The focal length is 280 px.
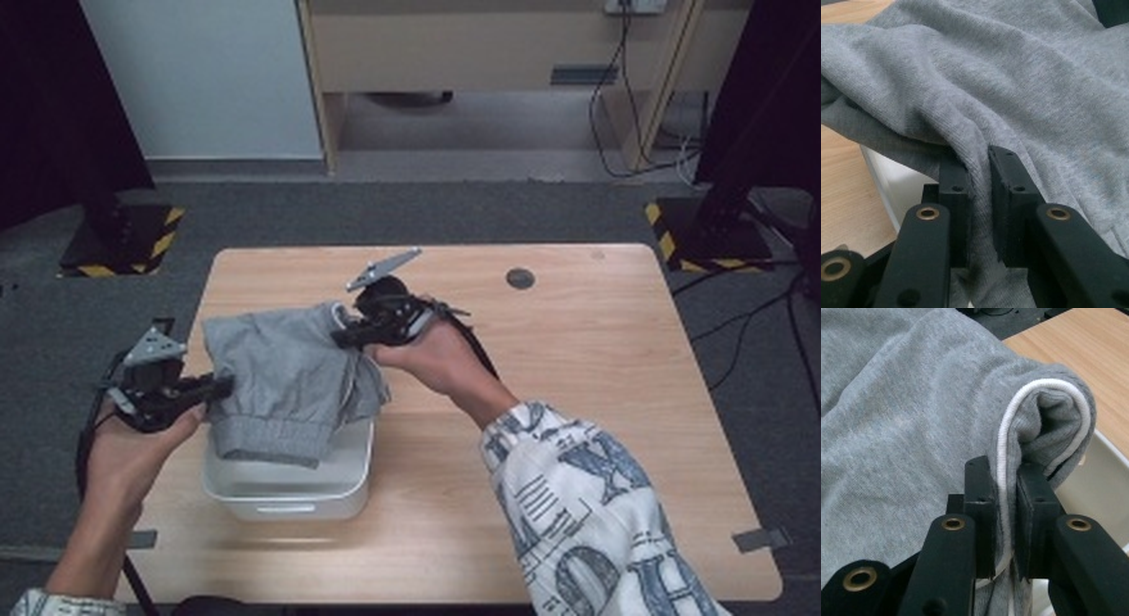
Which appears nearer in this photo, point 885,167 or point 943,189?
point 943,189

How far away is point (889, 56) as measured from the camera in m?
0.112

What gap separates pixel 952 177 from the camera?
89mm

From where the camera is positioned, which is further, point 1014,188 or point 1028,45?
point 1028,45

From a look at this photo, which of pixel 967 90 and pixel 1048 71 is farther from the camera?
pixel 1048 71

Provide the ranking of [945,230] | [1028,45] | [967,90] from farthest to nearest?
[1028,45] > [967,90] > [945,230]

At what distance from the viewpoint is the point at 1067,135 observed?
161 mm

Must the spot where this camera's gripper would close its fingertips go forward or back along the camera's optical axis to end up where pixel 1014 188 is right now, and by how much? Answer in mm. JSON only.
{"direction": "back", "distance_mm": 33}

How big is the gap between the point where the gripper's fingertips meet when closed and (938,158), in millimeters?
16

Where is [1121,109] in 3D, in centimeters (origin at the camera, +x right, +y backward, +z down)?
(8.7, -17.3, -2.6)

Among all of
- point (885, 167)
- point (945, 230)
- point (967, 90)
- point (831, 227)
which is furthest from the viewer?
point (885, 167)

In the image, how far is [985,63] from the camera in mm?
153

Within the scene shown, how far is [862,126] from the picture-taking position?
0.122 meters

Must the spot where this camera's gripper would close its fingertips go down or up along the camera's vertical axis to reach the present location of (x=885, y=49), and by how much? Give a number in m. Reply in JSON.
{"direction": "up", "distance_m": 0.052}

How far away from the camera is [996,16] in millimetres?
168

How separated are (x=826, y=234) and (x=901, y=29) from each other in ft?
0.587

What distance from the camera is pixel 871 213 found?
0.238 metres

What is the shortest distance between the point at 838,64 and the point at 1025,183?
0.084m

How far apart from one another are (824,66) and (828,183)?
6.75 inches

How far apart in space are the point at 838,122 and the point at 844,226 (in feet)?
0.452

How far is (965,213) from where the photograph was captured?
0.081 m

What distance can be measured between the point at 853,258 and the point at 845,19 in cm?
40.2

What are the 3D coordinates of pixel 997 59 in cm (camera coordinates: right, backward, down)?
(1.2, -15.8, -5.3)

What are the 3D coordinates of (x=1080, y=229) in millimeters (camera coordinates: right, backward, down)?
(24, -67, 17)

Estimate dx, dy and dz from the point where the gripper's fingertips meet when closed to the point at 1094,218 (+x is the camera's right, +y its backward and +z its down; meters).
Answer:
(0.062, -0.035, 0.026)

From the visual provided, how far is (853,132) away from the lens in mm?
125

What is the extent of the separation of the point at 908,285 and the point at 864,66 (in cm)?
9.3
